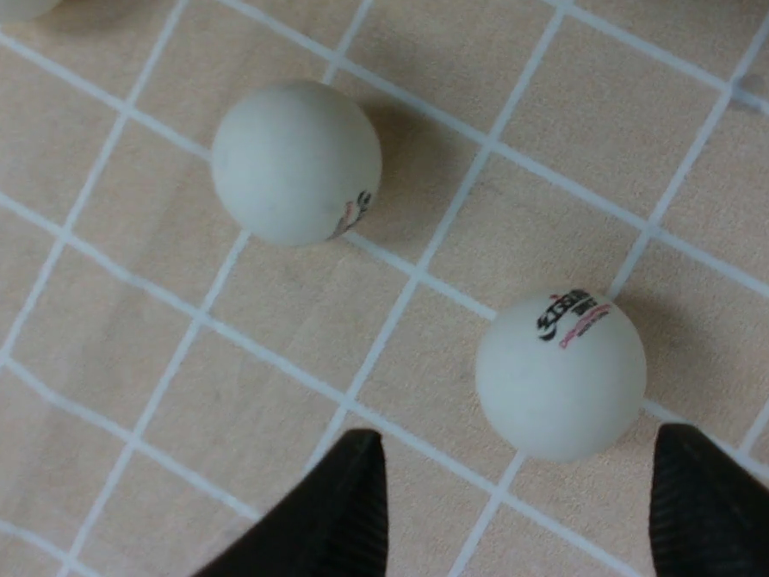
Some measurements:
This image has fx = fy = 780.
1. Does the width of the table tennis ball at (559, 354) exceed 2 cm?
Yes.
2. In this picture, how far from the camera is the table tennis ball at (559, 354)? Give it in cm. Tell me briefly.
I'd estimate 16.6 cm.
